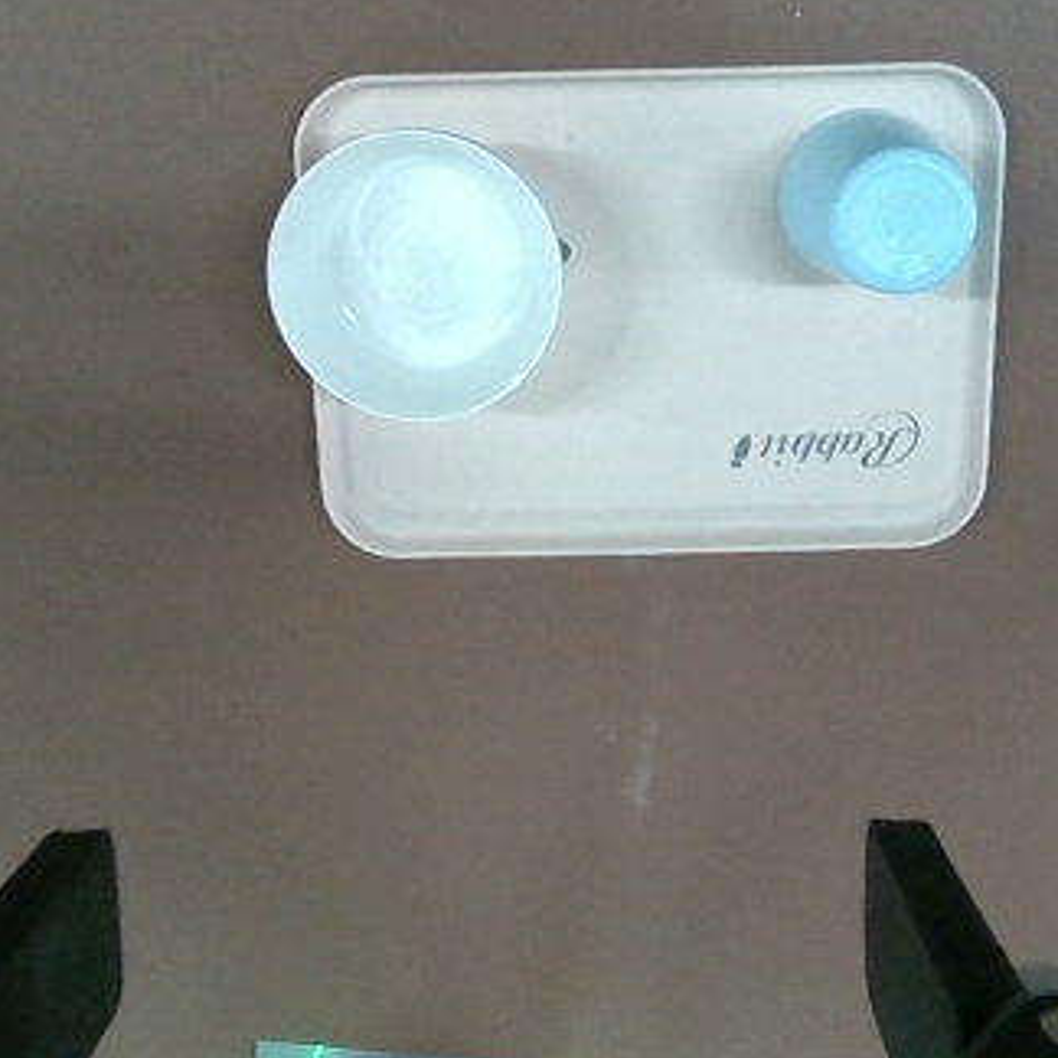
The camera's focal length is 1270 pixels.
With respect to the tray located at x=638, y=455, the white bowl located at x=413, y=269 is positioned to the left in the frame.
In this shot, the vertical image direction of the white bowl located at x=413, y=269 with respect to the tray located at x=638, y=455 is up.
